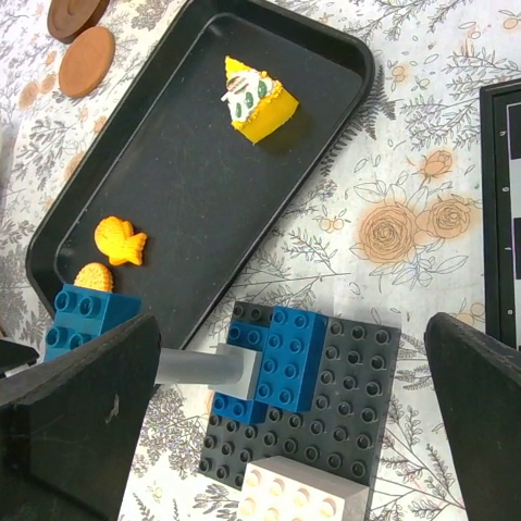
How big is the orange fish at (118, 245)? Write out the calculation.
Physical span: about 4.2 cm
Endpoints: (115, 264), (123, 219)
Span in pixels = sqrt((123 - 115)^2 + (264 - 219)^2) = 46 px
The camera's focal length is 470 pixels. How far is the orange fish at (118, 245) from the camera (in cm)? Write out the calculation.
Depth = focal length * physical span / span in pixels = 470 * 4.2 / 46 = 42.9 cm
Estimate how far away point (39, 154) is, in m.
0.555
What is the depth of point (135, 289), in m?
0.423
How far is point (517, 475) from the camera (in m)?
0.089
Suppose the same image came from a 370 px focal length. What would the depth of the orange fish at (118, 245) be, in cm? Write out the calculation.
Depth = focal length * physical span / span in pixels = 370 * 4.2 / 46 = 33.8 cm
